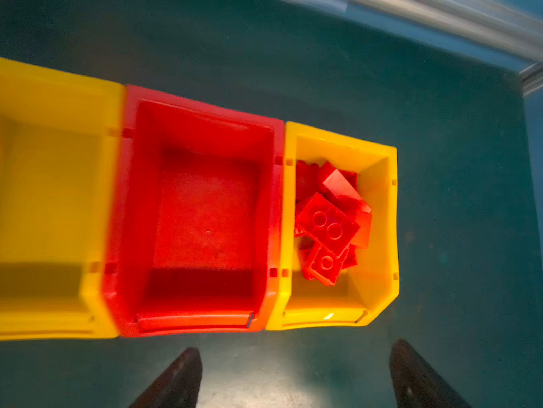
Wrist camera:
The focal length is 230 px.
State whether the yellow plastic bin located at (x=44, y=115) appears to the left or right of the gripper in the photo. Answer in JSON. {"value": "left"}
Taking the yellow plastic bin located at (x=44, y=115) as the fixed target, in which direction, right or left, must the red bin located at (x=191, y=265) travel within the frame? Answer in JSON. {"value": "left"}
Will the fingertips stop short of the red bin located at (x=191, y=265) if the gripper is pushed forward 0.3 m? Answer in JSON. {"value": false}
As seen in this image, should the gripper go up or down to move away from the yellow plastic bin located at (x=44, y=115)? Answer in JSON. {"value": "down"}
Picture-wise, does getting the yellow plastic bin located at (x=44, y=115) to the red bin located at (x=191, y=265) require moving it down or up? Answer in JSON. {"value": "down"}
